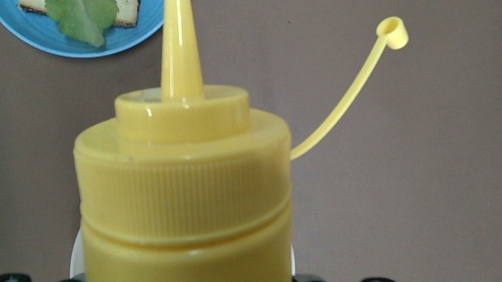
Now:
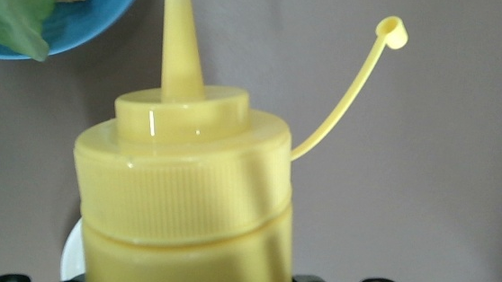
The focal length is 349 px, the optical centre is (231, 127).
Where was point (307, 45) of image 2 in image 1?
[300, 69]
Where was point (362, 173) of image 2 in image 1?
[362, 191]
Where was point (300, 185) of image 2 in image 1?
[302, 197]
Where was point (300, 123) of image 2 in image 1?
[298, 135]
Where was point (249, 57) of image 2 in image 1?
[253, 76]
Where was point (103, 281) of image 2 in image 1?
on the gripper
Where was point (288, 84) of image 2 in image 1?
[286, 100]
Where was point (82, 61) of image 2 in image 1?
[124, 70]
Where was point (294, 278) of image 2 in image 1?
on the gripper
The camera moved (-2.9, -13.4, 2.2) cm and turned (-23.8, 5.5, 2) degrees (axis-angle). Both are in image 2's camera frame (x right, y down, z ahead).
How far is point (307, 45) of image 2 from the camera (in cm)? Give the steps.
Match in image 1: (300, 69)
Lens distortion: small
Corrected for the turn = (300, 69) rotated by (23.8, -5.5, -2) degrees = (269, -102)
Disparity in y = -102 - 45 = -147 px
Pixels from centre = -102 - 127 = -229 px
Depth = (focal length * move down - pixels from centre * move ahead) / disparity = (349 * (-13.4) - (-229) * 2.2) / (-147) = (-4676.6 - (-503.8)) / (-147) = -4172.8 / (-147) = 28.4 cm
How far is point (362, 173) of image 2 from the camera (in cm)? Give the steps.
Match in image 1: (362, 191)
Lens distortion: small
Corrected for the turn = (362, 191) rotated by (23.8, -5.5, -2) degrees = (326, 40)
Disparity in y = 40 - 173 = -133 px
Pixels from centre = 40 - 127 = -87 px
Depth = (focal length * move down - pixels from centre * move ahead) / disparity = (349 * (-13.4) - (-87) * 2.2) / (-133) = (-4676.6 - (-191.4)) / (-133) = -4485.2 / (-133) = 33.7 cm
